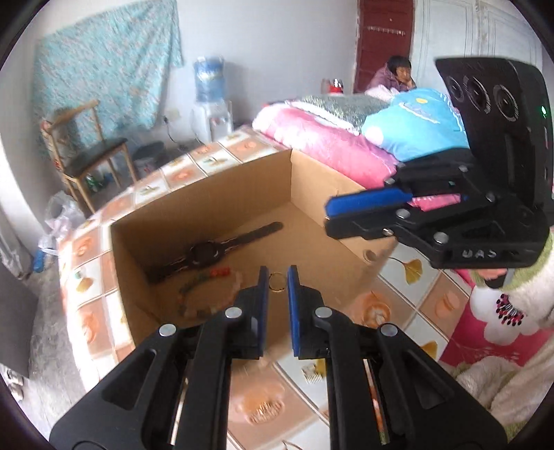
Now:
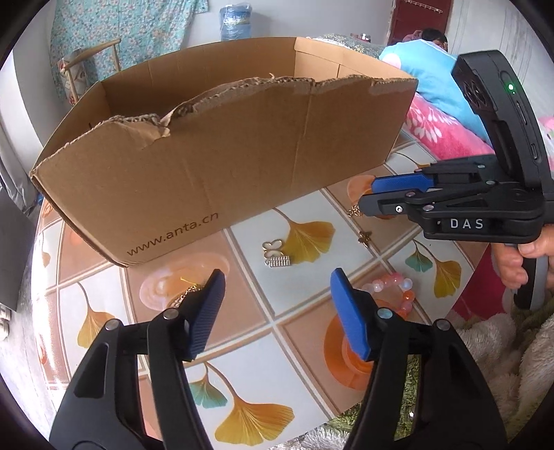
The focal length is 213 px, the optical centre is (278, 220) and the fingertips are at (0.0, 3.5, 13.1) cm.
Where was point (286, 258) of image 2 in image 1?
[319, 375]
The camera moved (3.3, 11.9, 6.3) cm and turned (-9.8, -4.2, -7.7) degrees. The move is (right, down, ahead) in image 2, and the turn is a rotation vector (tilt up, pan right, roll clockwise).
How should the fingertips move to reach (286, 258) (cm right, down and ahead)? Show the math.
Same point in image 1: (319, 375)
Lens distortion: too large to triangulate
Depth ~ 15.5 cm
Right of the camera = (x - centre x) * depth / focal length = (286 - 278) * 15.5 / 213 = 0.6 cm
Down from the camera = (y - centre y) * depth / focal length = (258 - 220) * 15.5 / 213 = 2.8 cm
From the fingertips = (right, down, depth) - fingertips = (0.6, 2.8, 15.5) - (0.0, 3.5, 13.1) = (0.6, -0.7, 2.4) cm
Would the fingertips close on that exact spot? no
